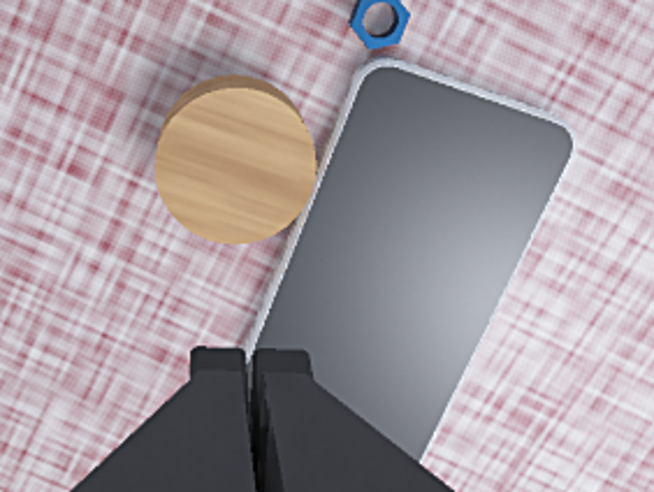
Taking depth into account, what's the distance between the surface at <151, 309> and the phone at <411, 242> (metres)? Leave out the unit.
0.093
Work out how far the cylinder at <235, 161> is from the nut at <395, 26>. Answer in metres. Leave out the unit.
0.065
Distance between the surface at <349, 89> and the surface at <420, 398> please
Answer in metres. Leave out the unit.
0.113
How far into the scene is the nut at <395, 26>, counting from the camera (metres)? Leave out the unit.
0.304
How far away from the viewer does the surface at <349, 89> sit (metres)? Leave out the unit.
0.311
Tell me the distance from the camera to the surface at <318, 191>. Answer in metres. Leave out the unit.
0.317
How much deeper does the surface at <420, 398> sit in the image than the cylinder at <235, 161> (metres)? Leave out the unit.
0.054
